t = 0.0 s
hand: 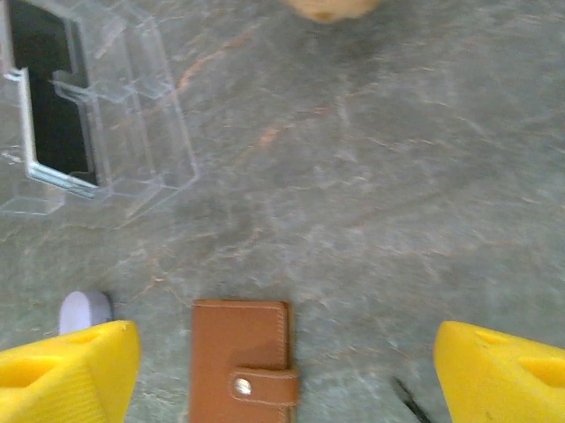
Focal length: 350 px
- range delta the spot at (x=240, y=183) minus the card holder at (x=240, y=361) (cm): 4.6
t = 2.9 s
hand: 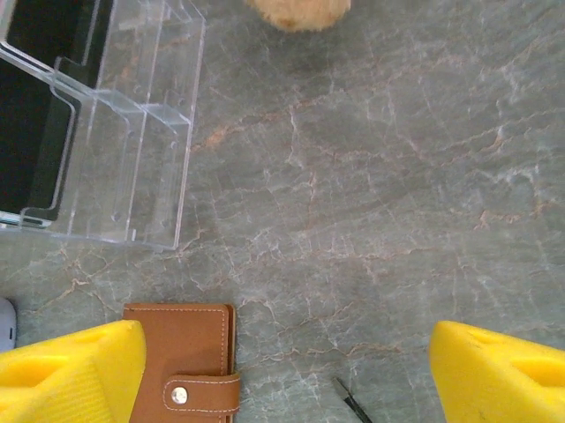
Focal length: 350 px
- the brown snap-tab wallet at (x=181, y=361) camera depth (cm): 21.1
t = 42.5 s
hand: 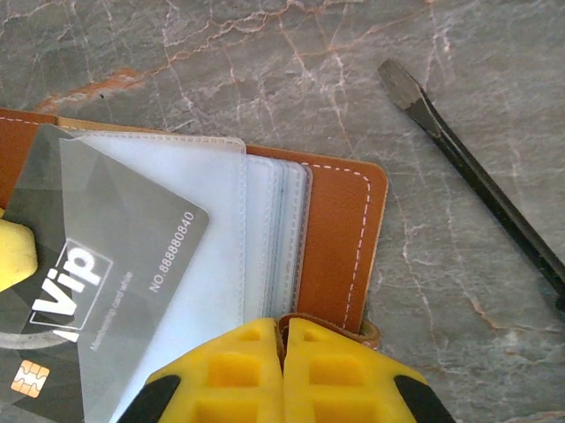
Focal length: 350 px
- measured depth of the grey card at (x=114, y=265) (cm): 10.1
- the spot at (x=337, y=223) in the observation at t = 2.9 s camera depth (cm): 22.8
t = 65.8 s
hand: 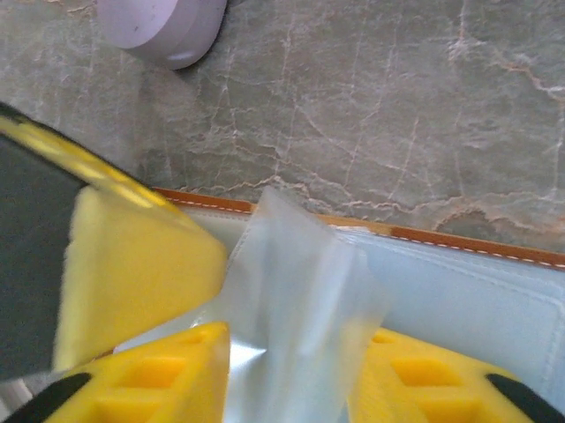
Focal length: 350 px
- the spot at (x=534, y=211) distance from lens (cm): 8.0
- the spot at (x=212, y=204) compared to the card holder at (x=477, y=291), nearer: card holder at (x=477, y=291)
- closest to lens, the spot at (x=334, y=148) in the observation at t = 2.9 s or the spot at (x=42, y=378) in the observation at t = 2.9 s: spot at (x=42, y=378) in the observation at t = 2.9 s
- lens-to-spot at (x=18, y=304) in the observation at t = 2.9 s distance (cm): 26.5
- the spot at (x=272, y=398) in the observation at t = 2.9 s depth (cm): 21.1
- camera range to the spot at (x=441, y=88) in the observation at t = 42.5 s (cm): 7.9
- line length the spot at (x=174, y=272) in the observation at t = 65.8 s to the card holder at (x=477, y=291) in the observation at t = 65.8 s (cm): 6.9
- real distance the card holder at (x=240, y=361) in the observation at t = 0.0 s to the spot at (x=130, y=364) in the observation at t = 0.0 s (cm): 14.8
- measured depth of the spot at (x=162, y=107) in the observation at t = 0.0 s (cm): 32.4
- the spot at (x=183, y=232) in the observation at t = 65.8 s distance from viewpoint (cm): 8.0
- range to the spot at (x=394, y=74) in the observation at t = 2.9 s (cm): 24.5
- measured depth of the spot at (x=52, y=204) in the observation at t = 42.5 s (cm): 9.9
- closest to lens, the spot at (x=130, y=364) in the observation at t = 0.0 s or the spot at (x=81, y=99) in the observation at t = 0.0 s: spot at (x=130, y=364) in the observation at t = 0.0 s
